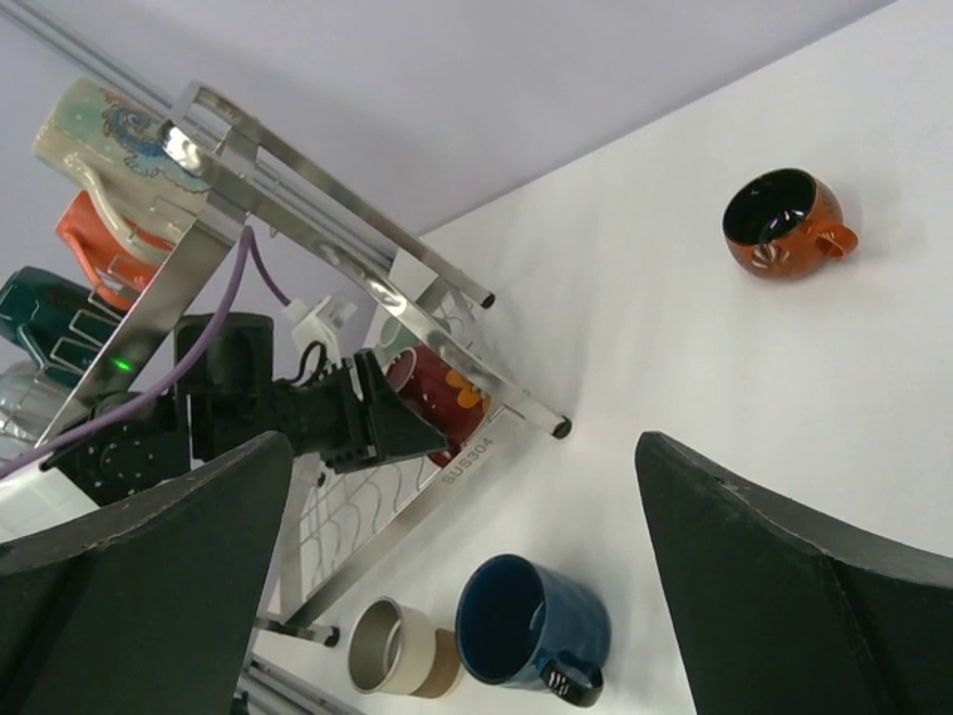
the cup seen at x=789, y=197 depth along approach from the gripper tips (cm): 31.9
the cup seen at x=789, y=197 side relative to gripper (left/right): right
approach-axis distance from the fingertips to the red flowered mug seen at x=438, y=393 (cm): 26.2
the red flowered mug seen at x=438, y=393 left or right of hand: left
